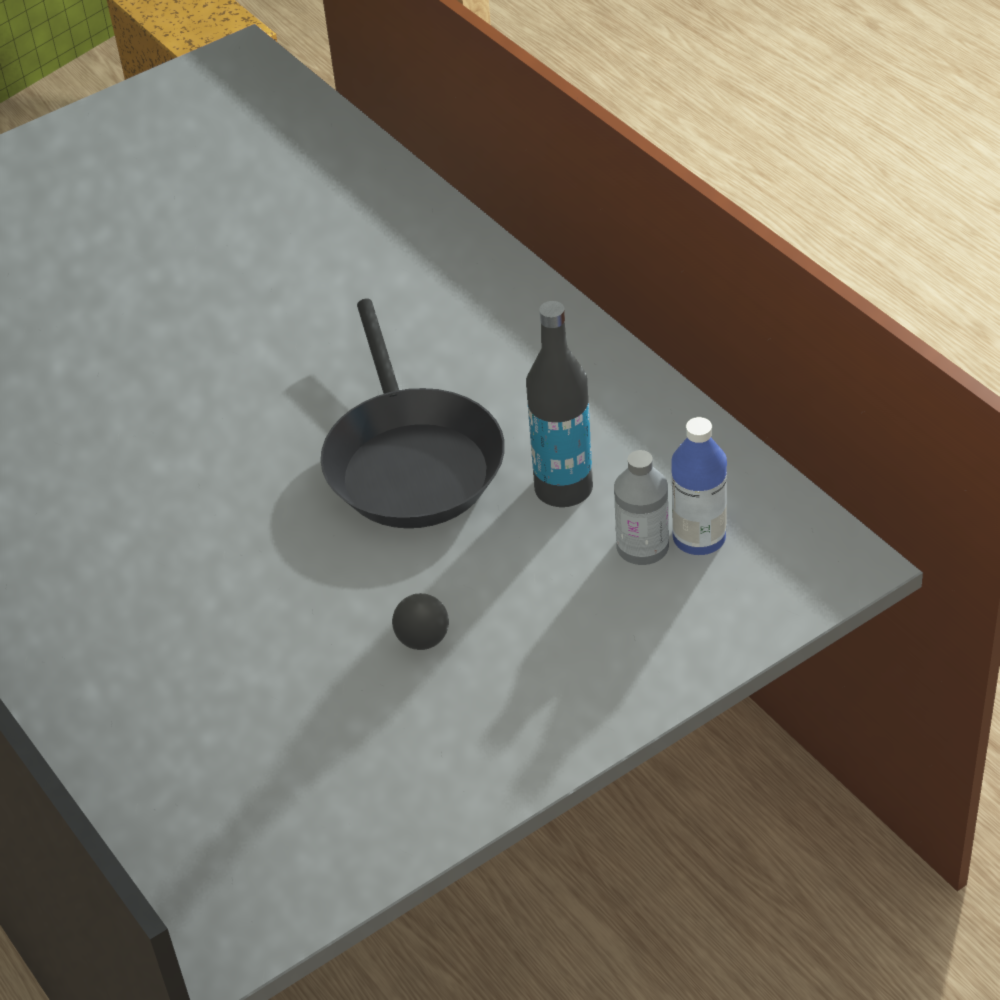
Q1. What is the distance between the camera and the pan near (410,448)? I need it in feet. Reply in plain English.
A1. Estimated at 9.4 ft.

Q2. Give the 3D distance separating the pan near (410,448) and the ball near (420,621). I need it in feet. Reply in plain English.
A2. Somewhere around 1.2 ft.

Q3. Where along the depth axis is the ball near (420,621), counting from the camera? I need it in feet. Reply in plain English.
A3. Somewhere near 8.5 ft.

